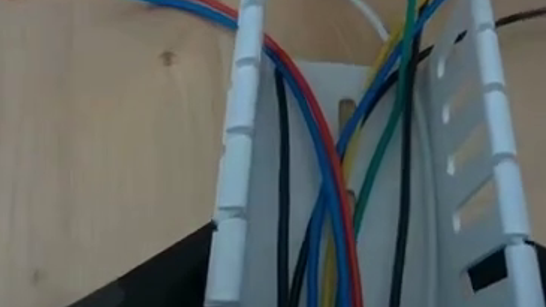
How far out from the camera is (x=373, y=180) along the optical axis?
0.408ft

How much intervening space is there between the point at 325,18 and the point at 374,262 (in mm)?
78

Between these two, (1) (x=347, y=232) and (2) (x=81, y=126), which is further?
(2) (x=81, y=126)

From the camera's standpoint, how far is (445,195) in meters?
0.115

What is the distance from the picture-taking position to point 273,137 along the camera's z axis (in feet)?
0.434

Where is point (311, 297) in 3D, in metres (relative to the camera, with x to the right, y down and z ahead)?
(0.009, 0.033, 0.112)

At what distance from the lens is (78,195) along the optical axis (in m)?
0.126

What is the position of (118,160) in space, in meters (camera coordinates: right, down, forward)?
(-0.040, 0.002, 0.131)

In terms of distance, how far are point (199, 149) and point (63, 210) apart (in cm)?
3.7

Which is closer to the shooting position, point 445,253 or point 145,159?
point 445,253

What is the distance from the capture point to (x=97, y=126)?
0.444ft

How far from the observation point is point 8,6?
15.4cm

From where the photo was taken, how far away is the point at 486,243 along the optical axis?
0.304 ft

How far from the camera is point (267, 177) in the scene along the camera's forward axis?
0.418 ft

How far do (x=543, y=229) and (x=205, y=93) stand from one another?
0.100m

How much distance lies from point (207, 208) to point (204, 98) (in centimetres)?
3.3

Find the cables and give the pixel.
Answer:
[343,226]
